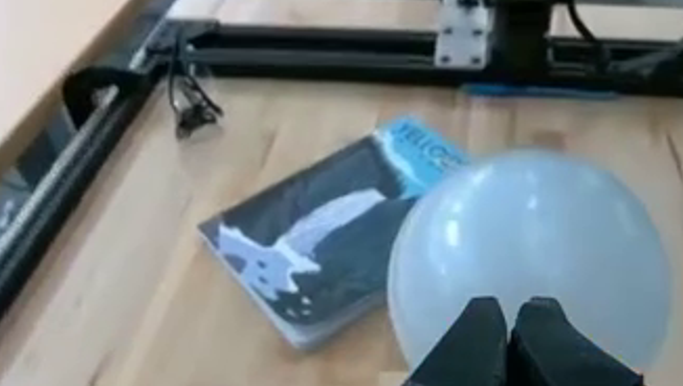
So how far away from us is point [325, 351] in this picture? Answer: 46.4 centimeters
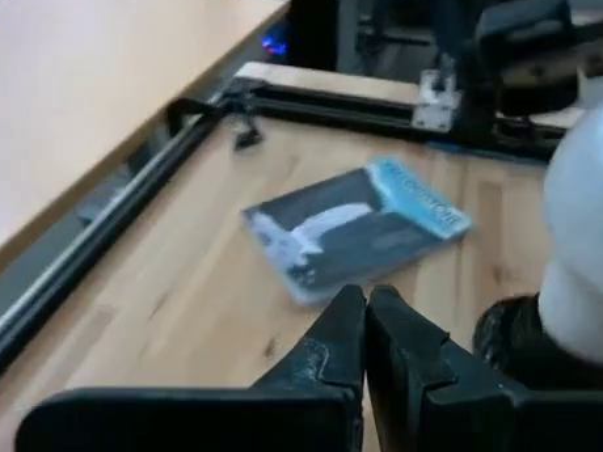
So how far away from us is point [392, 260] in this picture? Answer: 43.6 centimeters
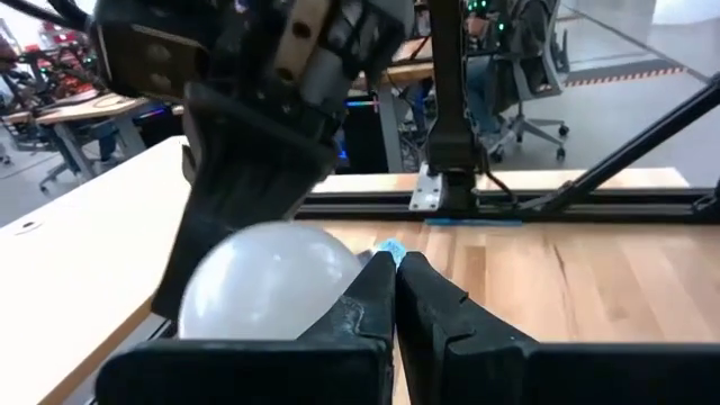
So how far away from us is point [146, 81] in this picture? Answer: 15.3 centimeters
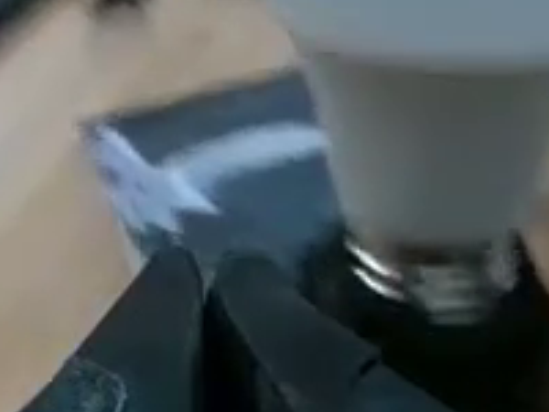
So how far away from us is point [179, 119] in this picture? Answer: 53.9 centimeters
